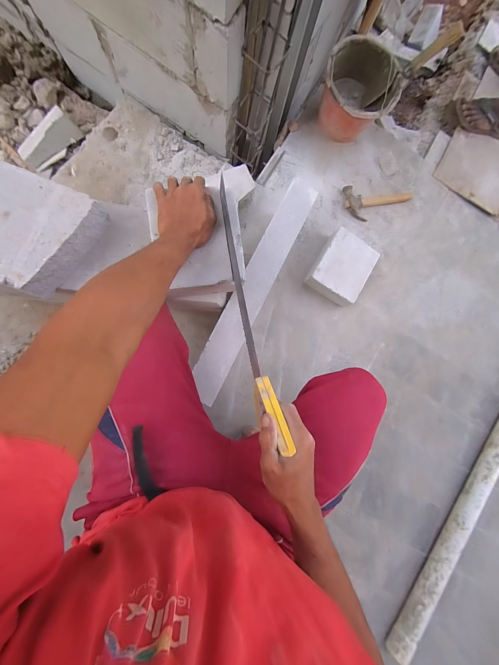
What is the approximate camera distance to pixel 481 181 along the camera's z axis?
0.92 meters

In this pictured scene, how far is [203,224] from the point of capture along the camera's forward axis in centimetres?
43.7

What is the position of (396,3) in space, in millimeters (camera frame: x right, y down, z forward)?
(662, -1488, 1140)

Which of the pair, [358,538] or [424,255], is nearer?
[358,538]

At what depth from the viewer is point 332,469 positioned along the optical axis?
45.5 centimetres

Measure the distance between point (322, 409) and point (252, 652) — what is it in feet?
1.15

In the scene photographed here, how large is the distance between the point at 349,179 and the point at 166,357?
85.7 centimetres

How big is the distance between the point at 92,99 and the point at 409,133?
121.8cm

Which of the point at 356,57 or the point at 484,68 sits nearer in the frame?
the point at 356,57

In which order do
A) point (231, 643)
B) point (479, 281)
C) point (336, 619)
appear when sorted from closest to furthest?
point (231, 643) < point (336, 619) < point (479, 281)

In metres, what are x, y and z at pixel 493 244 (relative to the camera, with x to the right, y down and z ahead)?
(0.901, -0.324, 0.930)

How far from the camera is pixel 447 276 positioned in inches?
35.76

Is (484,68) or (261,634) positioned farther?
(484,68)

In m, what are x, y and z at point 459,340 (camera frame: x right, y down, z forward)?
(0.724, 0.027, 0.872)

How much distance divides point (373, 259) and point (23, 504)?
878 millimetres

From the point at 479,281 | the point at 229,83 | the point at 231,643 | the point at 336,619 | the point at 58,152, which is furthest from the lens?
the point at 479,281

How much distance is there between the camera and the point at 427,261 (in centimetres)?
90.4

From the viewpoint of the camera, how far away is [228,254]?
47.9 cm

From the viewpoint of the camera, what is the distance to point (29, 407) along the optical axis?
0.17m

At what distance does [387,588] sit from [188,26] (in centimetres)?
151.3

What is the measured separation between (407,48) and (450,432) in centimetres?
161.8

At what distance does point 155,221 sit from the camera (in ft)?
1.51

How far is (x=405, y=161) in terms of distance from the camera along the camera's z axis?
0.89 metres
